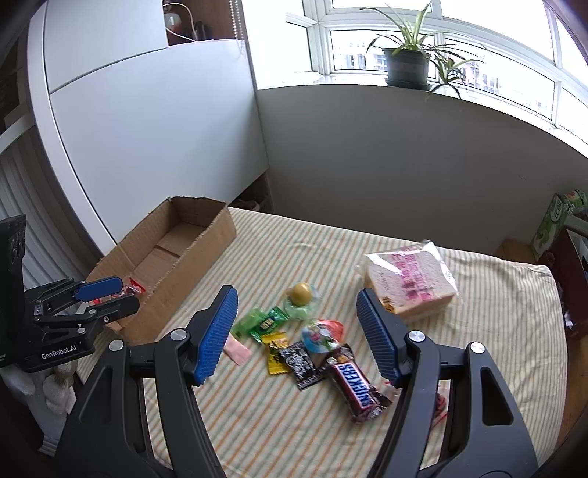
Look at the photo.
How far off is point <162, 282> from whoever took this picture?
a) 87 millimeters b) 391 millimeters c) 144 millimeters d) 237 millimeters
d
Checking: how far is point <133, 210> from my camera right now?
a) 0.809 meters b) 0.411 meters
b
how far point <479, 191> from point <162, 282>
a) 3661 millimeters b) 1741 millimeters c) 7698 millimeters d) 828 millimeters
d
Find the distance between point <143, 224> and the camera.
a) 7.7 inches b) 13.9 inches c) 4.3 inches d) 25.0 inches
b
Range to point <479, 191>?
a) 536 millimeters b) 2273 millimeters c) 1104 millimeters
a
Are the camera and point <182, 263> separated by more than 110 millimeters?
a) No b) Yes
b
